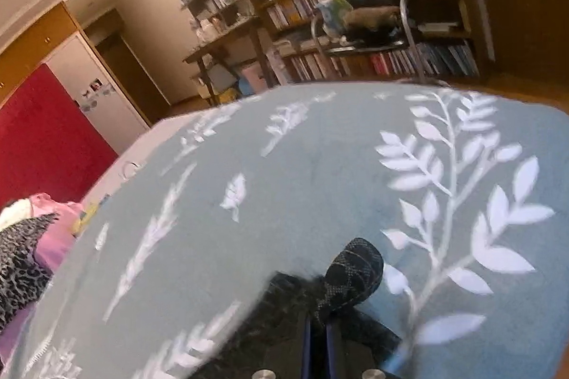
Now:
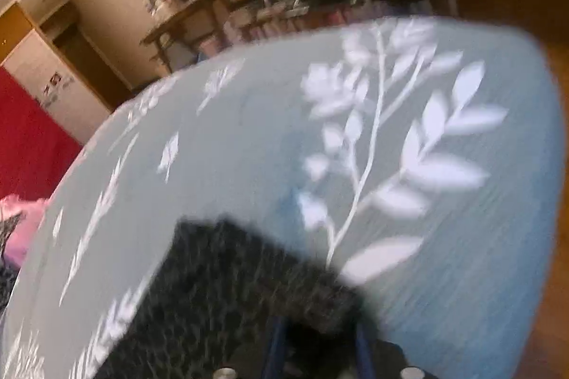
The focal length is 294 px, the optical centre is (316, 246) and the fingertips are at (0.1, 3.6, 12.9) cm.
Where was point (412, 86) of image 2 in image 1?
[480, 174]
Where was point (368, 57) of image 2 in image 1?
[438, 134]
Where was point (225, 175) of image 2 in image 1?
[304, 230]
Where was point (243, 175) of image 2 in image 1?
[324, 234]
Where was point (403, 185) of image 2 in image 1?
[472, 267]
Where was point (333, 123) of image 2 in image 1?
[411, 199]
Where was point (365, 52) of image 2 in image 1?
[435, 128]
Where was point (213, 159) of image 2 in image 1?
[289, 210]
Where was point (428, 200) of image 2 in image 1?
[491, 283]
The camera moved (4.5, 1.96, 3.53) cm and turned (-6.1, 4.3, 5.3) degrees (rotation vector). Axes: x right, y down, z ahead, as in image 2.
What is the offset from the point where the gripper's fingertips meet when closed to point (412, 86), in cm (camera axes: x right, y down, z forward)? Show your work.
In image 1: (480, 174)
Lens distortion: too large to triangulate
Depth: about 17.9 cm
Right of the camera: about 6.9 cm
Down from the camera: about -11.4 cm
From the fingertips = (right, down, depth) - fingertips = (6.9, -11.4, 17.9) - (0.1, 3.6, 12.9) = (6.8, -15.0, 5.0) cm
Between the fingers? no
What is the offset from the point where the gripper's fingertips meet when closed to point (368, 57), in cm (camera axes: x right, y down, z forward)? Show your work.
In image 1: (438, 134)
Lens distortion: too large to triangulate
Depth: about 22.2 cm
Right of the camera: about 4.7 cm
Down from the camera: about -17.1 cm
From the fingertips = (right, down, depth) - fingertips = (4.7, -17.1, 22.2) - (0.1, 3.6, 12.9) = (4.6, -20.7, 9.3) cm
Between the fingers? no
